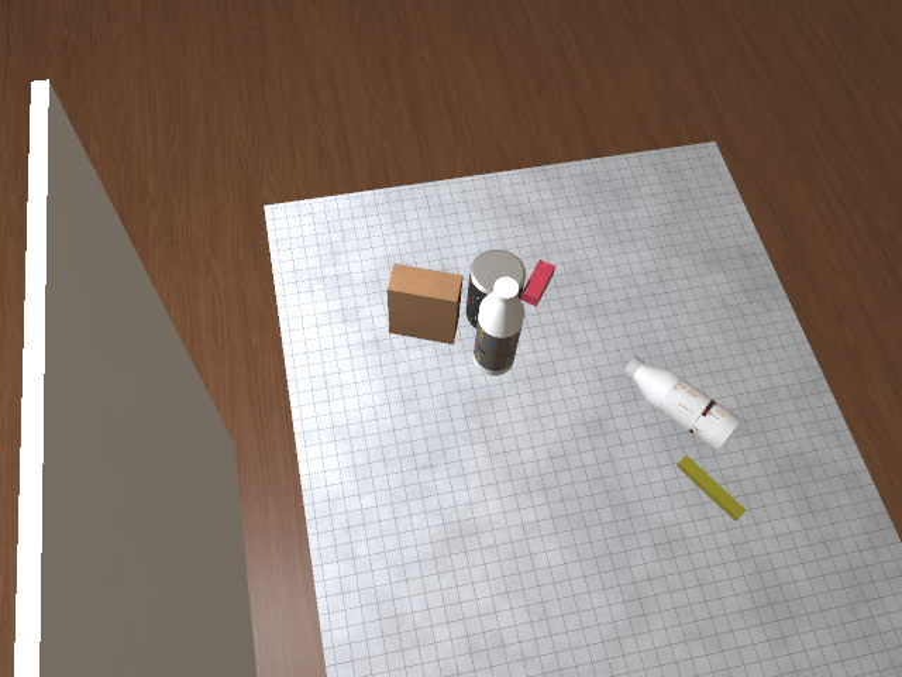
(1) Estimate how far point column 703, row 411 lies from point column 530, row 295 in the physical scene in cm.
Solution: 28.6
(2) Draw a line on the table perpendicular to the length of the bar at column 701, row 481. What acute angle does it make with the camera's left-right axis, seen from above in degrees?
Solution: 46
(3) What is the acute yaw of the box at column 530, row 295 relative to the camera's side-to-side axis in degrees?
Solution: 64
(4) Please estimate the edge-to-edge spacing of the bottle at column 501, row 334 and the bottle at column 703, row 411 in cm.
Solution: 14.7
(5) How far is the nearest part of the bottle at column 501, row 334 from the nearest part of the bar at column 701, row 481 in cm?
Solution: 25.4
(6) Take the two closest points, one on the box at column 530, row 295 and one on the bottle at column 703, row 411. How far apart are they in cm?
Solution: 15.8
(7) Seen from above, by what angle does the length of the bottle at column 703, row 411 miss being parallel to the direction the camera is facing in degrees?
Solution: 55
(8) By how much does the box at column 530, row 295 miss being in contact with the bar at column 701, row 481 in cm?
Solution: 29.3
